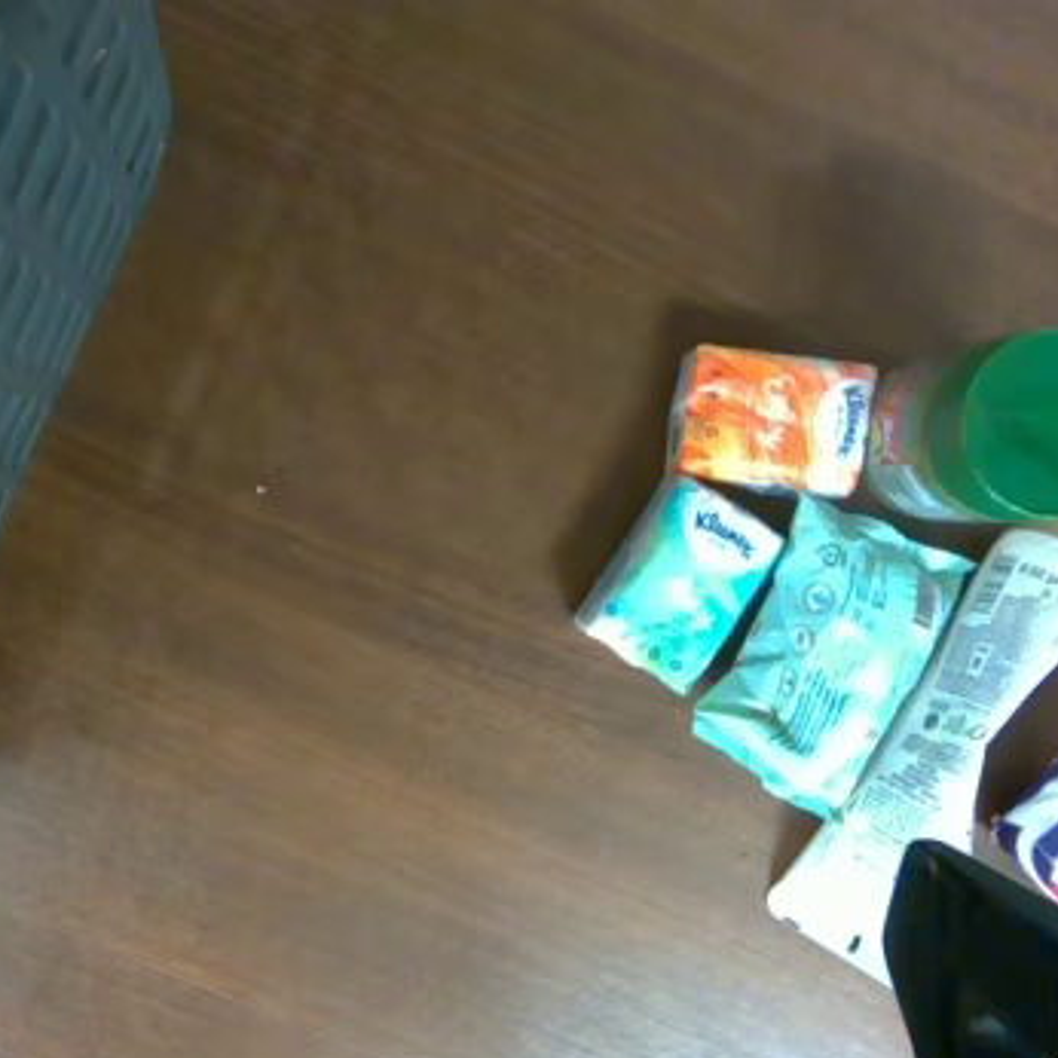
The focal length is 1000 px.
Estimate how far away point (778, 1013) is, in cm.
43.0
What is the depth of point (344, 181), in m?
0.414
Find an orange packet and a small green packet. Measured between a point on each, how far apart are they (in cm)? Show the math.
Orange packet: at (765, 426), depth ≈ 39.4 cm
Small green packet: at (802, 707), depth ≈ 38.3 cm
Offset in the image plane ≈ 11.1 cm
Depth offset = 39.4 − 38.3 = 1.1 cm
Distance = √(offset in the image plane² + depth offset²) = √(11.1² + 1.1²) = 11.2 cm
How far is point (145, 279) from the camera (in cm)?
41.3
